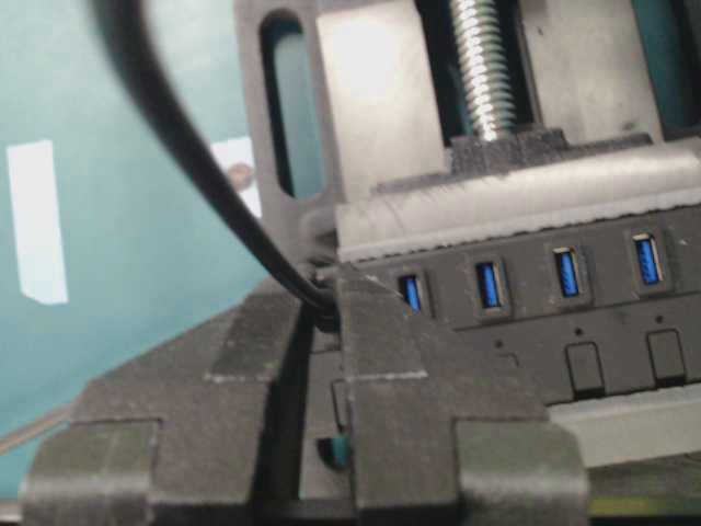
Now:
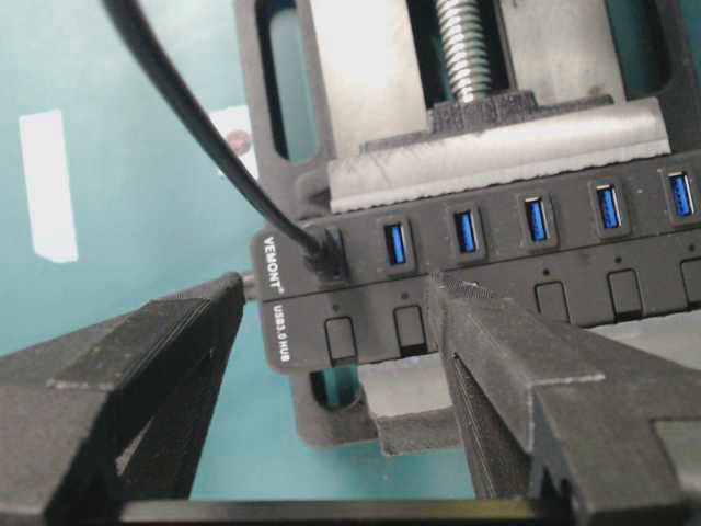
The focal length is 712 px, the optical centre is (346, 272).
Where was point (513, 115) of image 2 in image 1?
[540, 155]
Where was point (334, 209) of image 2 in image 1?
[343, 258]
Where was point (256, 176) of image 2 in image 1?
[259, 214]
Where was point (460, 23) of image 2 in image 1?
[481, 54]
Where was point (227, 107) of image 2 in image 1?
[227, 139]
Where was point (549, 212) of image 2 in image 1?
[581, 264]
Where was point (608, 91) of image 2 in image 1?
[644, 128]
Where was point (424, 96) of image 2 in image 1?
[442, 133]
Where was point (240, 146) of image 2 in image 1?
[241, 181]
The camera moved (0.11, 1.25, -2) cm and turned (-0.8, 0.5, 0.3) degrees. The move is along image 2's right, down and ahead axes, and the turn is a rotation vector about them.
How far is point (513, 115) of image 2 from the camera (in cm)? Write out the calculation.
In image 1: (540, 155)
Lens distortion: small
Without the rotation = (540, 155) rotated by (0.8, -0.5, -0.3) degrees = (533, 144)
Disparity in y = 144 − 115 = 29 px
Pixels from centre = 144 − 272 = -128 px
Depth = (focal length × move down − pixels from centre × move ahead) / disparity = (712 × 1.25 − (-128) × (-2)) / 29 = (890 − 256) / 29 = 634 / 29 = 21.9 cm
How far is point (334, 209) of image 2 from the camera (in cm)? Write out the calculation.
In image 1: (343, 258)
Lens distortion: small
Without the rotation = (343, 258) rotated by (0.8, -0.5, -0.3) degrees = (337, 248)
Disparity in y = 248 − 209 = 39 px
Pixels from centre = 248 − 272 = -24 px
Depth = (focal length × move down − pixels from centre × move ahead) / disparity = (712 × 1.25 − (-24) × (-2)) / 39 = (890 − 48) / 39 = 842 / 39 = 21.6 cm
